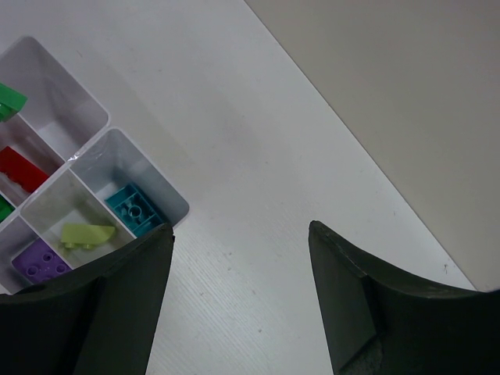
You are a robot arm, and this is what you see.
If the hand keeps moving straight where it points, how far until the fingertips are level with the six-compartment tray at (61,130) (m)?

0.200 meters

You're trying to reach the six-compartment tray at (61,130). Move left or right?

left

